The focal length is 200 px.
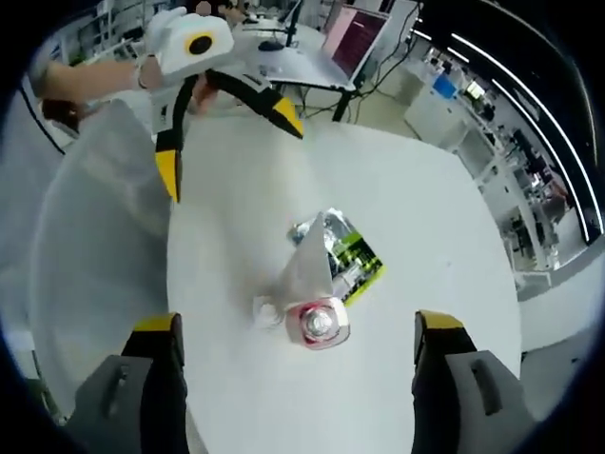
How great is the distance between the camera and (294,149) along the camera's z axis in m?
0.446

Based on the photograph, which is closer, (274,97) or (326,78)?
(274,97)

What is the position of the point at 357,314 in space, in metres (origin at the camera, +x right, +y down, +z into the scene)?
(0.092, 0.146, 0.306)

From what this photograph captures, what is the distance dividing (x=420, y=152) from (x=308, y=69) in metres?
0.491

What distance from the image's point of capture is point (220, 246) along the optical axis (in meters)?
0.304

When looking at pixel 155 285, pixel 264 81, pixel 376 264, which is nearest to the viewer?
pixel 264 81

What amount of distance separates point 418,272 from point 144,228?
548mm

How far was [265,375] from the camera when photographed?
23.0 centimetres

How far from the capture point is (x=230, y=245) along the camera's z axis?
0.309m

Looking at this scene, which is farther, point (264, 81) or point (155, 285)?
point (155, 285)

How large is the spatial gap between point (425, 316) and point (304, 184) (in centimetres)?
35.0

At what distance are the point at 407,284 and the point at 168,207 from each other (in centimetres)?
48.3

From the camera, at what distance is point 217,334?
24.1 centimetres

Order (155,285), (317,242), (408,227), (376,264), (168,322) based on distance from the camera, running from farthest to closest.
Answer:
(408,227) > (376,264) > (155,285) > (317,242) > (168,322)

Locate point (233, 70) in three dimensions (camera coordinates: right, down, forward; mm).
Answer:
(-72, -164, 156)

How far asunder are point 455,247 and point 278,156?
20.73 inches

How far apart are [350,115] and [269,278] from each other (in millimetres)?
2216

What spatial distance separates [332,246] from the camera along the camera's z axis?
0.346 m

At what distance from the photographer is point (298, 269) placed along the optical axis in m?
0.178

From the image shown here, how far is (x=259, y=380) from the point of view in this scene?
0.735 ft

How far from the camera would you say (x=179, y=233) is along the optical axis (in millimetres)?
293

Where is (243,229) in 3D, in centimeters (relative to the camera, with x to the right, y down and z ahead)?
(-9.8, 0.5, 32.7)
